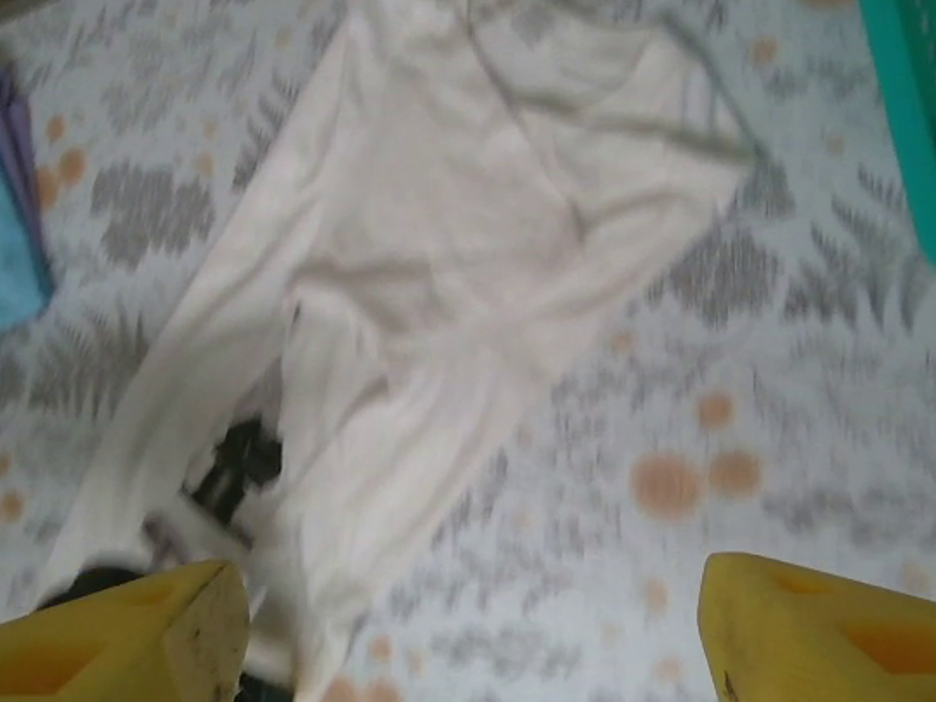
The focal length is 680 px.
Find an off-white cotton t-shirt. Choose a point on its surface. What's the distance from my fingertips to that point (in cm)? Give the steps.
Where the fingertips would meet: at (473, 586), depth ~ 9.3 cm
Off-white cotton t-shirt: at (491, 163), depth ~ 43.7 cm
Ahead = object depth - fingertip depth = 43.7 - 9.3 = 34.4 cm
Right of the fingertips ~ 1.6 cm
Down from the fingertips ~ -14.2 cm
Total distance = sqrt(ahead**2 + right**2 + down**2) = sqrt(34.4**2 + 1.6**2 + (-14.2)**2) = 37.2 cm
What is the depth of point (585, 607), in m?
0.426
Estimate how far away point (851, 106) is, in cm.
36.5
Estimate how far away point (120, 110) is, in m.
0.547
